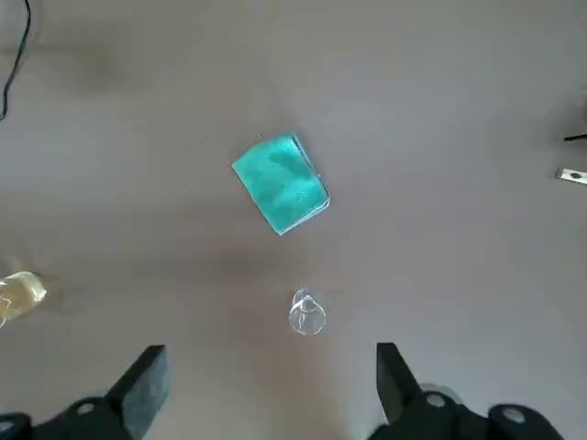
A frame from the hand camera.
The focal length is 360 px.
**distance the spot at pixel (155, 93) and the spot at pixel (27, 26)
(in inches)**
approx. 9 inches

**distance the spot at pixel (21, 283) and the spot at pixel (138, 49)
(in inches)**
approx. 18 inches

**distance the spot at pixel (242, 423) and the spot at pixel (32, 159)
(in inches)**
approx. 24 inches

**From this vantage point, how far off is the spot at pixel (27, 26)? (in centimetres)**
approx. 58 centimetres

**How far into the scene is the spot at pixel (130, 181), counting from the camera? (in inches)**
approx. 24 inches

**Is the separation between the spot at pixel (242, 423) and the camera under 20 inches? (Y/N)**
N

